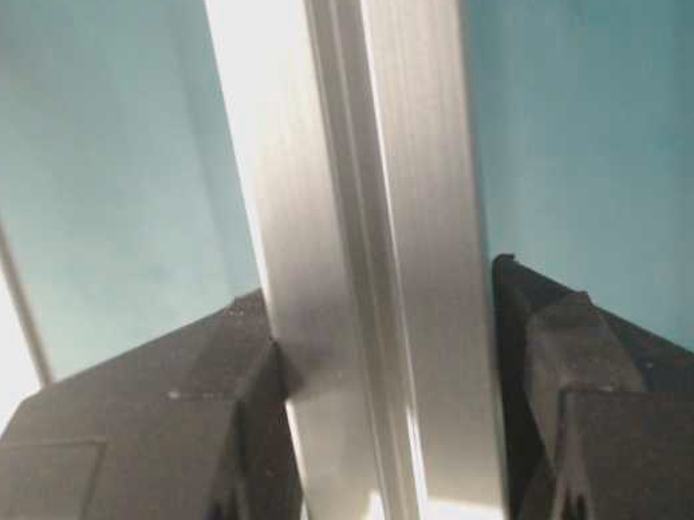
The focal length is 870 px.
Of the pair point (357, 101) and point (492, 113), the one farther out is point (492, 113).
The segment joining the rail at (374, 181) and point (152, 190) has a length of 40.6 cm.
The direct distance between point (357, 101) and point (322, 275) works out to 2.2 cm.
The distance from point (237, 86) to point (492, 113) is 36.5 cm.
